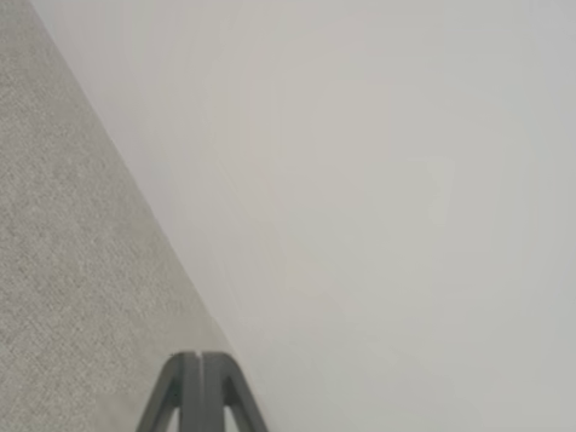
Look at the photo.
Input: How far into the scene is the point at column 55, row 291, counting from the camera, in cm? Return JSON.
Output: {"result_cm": 26.2}
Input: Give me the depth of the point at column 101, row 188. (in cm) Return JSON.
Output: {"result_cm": 35.6}
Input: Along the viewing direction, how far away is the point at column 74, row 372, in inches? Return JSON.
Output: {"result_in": 9.9}
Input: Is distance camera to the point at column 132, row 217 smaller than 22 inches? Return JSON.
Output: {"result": true}
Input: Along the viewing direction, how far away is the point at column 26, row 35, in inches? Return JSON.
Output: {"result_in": 13.6}
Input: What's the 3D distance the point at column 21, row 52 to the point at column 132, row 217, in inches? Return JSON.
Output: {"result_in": 4.7}
